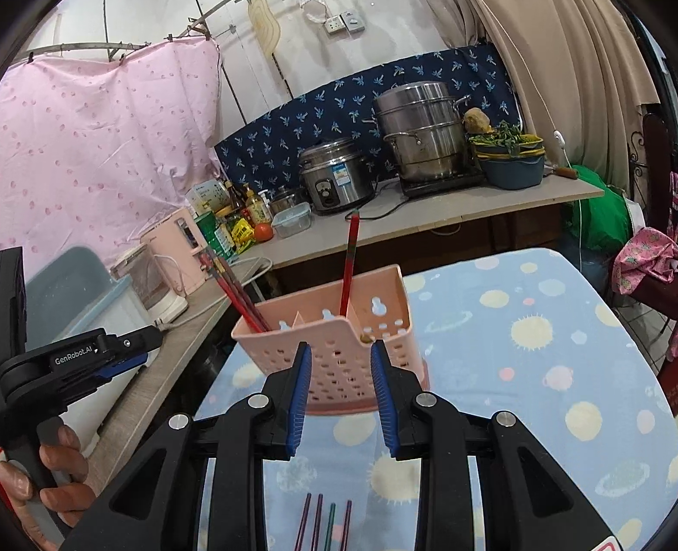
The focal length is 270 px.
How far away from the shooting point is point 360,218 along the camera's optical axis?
0.802m

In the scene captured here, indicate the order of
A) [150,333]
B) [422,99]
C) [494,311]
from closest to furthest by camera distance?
[150,333]
[494,311]
[422,99]

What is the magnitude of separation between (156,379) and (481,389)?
532 mm

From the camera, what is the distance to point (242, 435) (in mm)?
60

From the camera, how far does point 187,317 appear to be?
0.586 meters

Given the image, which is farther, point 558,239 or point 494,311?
point 558,239

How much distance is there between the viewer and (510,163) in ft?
1.902

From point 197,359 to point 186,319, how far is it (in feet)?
0.474

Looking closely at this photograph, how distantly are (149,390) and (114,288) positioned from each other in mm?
203

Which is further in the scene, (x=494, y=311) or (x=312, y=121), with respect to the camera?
(x=312, y=121)

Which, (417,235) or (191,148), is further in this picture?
(191,148)

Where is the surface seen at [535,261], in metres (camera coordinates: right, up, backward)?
(0.358, 0.029, -0.392)

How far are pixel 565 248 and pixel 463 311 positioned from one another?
701 millimetres

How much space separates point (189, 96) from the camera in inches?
35.88

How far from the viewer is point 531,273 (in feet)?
1.214

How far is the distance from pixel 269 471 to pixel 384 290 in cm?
25.7

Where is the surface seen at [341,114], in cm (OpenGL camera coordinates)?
(0.9, 70.3, -101.8)

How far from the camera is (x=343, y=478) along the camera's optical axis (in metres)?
0.221

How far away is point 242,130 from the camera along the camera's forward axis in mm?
1112

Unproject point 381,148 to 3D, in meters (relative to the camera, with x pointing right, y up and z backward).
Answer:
(0.189, 0.571, -1.094)

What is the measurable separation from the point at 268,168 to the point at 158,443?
134.3 centimetres

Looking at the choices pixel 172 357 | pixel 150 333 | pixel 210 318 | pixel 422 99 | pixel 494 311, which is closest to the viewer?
pixel 150 333

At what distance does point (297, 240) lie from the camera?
87.0 cm
